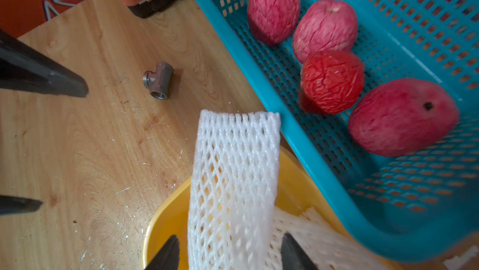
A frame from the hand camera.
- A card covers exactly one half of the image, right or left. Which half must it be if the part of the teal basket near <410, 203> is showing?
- Left
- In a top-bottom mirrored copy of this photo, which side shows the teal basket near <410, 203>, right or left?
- Right
